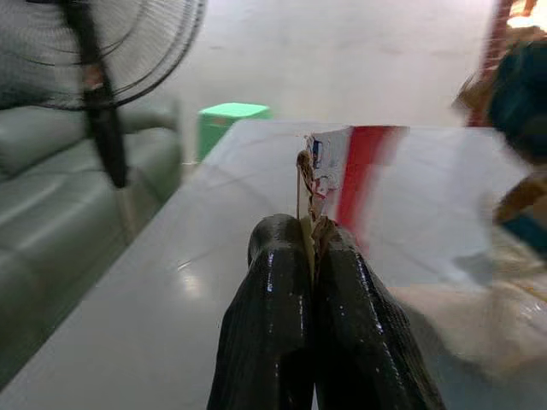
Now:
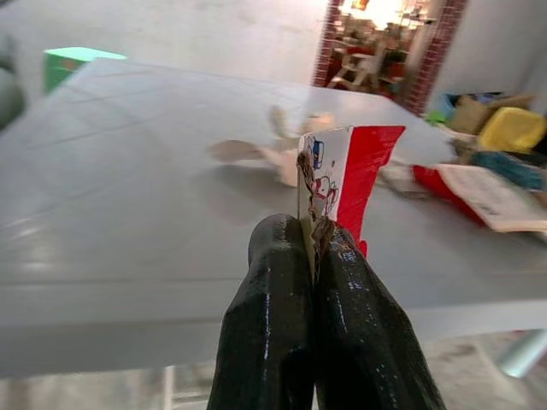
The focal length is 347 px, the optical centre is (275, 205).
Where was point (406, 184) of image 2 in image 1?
out of view
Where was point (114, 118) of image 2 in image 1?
[258, 209]
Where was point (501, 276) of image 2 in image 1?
out of view
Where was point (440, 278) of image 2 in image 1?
out of view
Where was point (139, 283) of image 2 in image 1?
out of view
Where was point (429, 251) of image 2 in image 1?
out of view
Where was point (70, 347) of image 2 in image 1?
out of view
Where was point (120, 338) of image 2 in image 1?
out of view
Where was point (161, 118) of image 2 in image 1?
hidden
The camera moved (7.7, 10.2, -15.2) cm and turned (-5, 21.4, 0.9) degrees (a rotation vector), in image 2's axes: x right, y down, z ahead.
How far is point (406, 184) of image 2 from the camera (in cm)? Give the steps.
Same point in image 1: out of view, so can't triangulate
Estimated depth ~ 44.4 cm
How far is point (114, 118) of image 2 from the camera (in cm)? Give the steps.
Same point in image 1: (258, 209)
Lens distortion: small
With the camera's turn undone = (258, 209) rotated by (5, -21.4, -0.9) degrees = (118, 179)
Parallax in y = 179 - 118 = 61 px
Pixels from centre = 179 - 205 = -26 px
Depth = (focal length * move down - pixels from centre * move ahead) / parallax = (347 * 10.2 - (-26) * (-15.2)) / 61 = (3539.4 - 395.2) / 61 = 3144.2 / 61 = 51.5 cm
